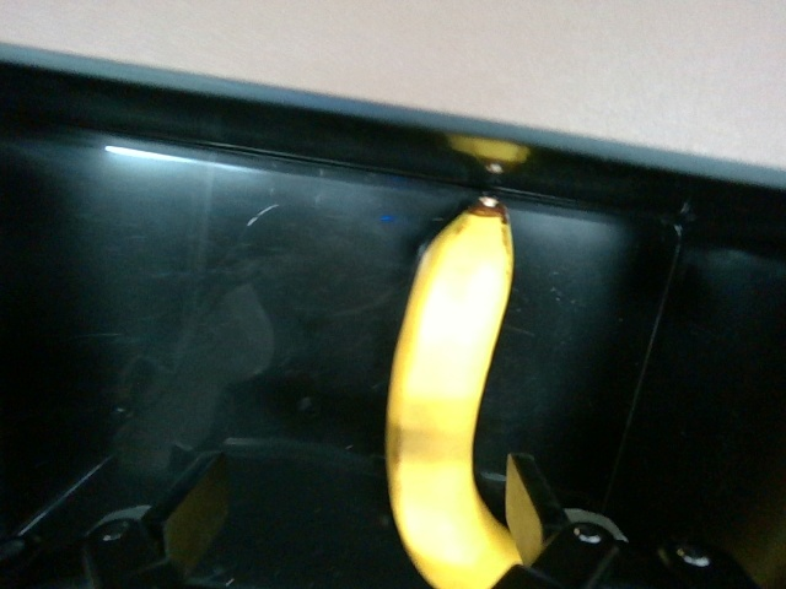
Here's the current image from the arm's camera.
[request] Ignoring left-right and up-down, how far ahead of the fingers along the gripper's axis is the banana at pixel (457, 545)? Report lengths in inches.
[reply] 1 inch
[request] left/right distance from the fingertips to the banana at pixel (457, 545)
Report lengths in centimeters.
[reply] 3 centimeters right
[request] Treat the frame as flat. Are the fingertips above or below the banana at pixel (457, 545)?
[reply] above
